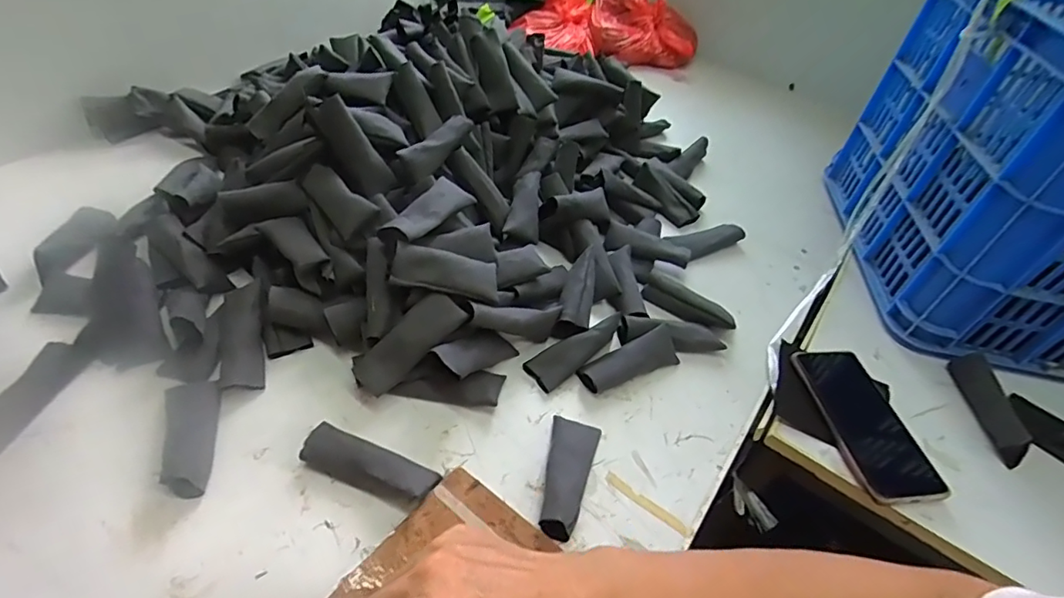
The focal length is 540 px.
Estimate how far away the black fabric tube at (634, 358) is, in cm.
52.5
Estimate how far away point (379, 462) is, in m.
0.415
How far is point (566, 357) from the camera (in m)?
0.517
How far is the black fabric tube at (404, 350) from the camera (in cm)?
48.2
